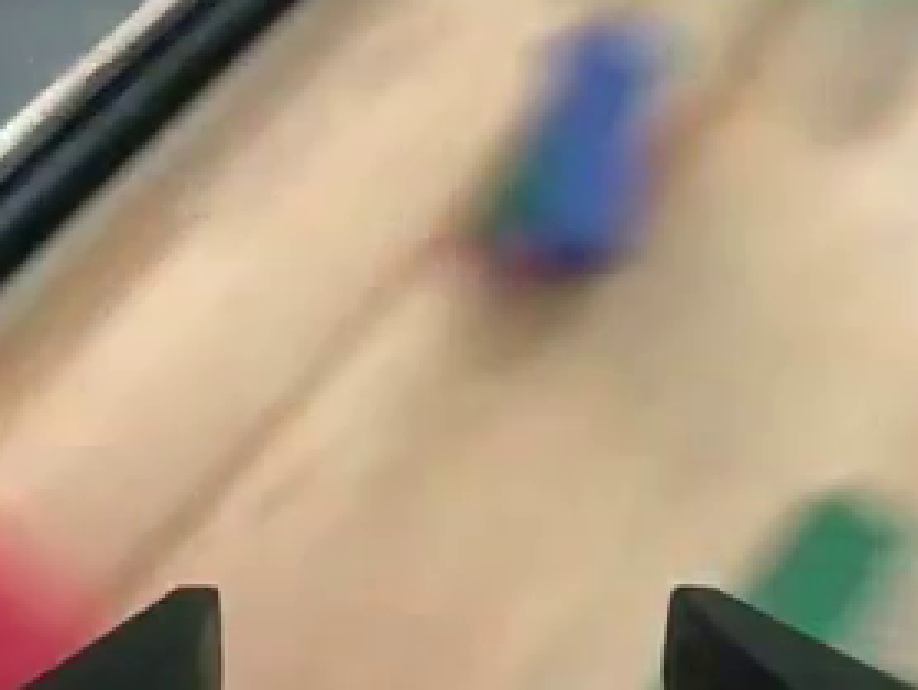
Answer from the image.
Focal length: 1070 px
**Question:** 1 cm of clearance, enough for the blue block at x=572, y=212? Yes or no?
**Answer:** No

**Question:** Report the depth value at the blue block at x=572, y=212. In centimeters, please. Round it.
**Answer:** 27

